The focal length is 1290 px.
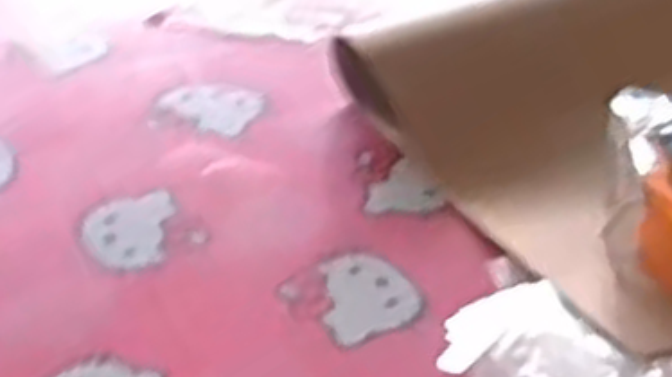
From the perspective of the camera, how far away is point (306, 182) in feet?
2.847

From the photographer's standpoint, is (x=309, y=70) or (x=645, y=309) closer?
(x=645, y=309)

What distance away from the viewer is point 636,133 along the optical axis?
0.786 metres

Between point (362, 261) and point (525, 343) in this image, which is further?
point (362, 261)

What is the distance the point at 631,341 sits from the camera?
0.765m

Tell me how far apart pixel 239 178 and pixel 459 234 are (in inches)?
6.21

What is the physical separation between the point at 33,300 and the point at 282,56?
0.300 metres

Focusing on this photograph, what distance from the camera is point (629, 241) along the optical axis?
2.444 feet

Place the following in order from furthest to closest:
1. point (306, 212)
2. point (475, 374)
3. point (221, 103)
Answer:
point (221, 103)
point (306, 212)
point (475, 374)

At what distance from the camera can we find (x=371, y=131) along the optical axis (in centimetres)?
91.2

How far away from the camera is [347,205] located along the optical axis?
2.781 feet

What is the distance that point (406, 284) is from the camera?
0.782 metres

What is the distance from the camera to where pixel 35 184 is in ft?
2.921

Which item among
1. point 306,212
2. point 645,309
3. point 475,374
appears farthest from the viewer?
point 306,212

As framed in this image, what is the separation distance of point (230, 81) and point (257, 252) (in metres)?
0.206

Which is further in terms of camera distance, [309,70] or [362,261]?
[309,70]

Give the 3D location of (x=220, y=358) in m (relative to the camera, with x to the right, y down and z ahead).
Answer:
(-0.065, 0.096, 0.738)

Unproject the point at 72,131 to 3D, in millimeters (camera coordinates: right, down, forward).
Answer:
(-187, -40, 948)

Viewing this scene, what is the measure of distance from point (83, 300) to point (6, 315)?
45 millimetres

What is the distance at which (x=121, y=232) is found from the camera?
0.838 meters

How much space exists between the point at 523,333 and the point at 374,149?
0.734 ft

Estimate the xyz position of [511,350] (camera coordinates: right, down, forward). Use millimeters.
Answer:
(96, 89, 701)

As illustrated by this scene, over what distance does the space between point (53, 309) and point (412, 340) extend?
216 millimetres
